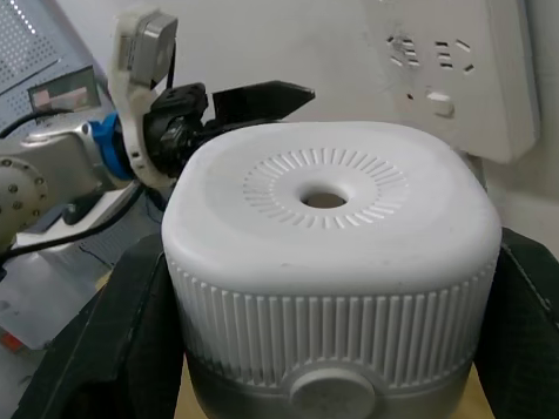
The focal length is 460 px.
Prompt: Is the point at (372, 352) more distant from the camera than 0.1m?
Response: No.

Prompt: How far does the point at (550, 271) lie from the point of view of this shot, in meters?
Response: Depth: 0.072m.

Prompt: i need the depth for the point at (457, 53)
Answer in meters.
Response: About 0.225m.

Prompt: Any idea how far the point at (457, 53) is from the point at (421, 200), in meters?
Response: My estimate is 0.180m.

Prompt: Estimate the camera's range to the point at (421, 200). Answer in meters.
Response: 0.076m from the camera.

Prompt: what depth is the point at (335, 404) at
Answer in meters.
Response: The camera is 0.073m from the point at (335, 404).

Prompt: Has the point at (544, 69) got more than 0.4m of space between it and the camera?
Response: No.

